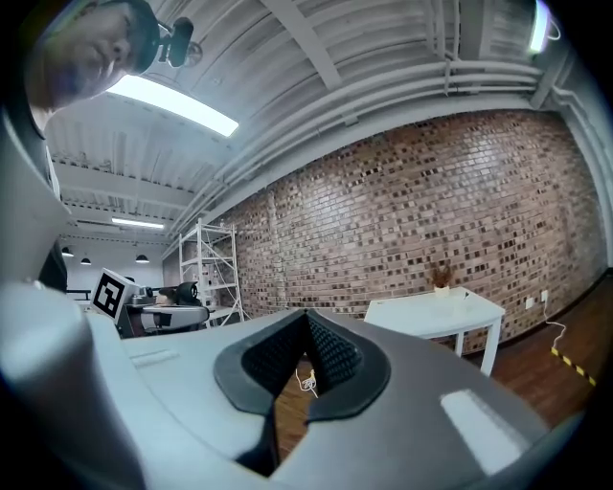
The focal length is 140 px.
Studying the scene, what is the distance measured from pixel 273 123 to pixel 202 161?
3.787 feet

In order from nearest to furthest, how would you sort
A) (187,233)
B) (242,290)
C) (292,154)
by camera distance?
1. (292,154)
2. (242,290)
3. (187,233)

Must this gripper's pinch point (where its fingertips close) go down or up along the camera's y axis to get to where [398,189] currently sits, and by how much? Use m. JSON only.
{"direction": "up", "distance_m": 0.529}

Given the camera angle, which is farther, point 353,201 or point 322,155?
point 322,155

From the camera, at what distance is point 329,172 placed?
4.812ft

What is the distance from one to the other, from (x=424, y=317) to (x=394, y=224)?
767 millimetres

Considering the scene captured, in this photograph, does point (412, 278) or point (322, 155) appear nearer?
point (412, 278)

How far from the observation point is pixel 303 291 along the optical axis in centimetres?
153.3

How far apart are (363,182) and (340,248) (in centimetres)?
68.0

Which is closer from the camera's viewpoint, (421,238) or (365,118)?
(421,238)

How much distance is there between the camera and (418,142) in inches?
39.77

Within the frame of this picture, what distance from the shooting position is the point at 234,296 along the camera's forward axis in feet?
7.142

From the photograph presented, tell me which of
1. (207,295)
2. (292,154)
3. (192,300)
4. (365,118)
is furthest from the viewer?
(207,295)

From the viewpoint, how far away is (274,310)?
1.723 meters

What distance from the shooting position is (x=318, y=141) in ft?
5.100

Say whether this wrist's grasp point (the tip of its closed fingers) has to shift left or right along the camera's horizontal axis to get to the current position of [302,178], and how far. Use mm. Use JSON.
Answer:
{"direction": "left", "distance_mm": 61}

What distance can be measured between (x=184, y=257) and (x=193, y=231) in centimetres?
314.3

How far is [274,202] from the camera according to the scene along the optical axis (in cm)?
184.2

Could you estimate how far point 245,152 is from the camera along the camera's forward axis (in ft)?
4.795

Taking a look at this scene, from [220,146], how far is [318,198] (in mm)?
1635

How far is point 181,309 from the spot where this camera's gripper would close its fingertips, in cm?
20.7

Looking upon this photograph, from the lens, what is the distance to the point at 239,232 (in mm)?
2188

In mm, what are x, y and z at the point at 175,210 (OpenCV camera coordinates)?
(-3470, -853, 2967)

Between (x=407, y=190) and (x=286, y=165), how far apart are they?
145.9 cm

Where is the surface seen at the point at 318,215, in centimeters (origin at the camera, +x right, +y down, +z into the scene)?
(11.2, -28.2, 150.6)

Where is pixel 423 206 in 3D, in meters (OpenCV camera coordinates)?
(0.975, -0.305, 1.006)

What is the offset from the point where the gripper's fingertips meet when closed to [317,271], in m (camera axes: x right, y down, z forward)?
(0.106, 0.245, 1.362)
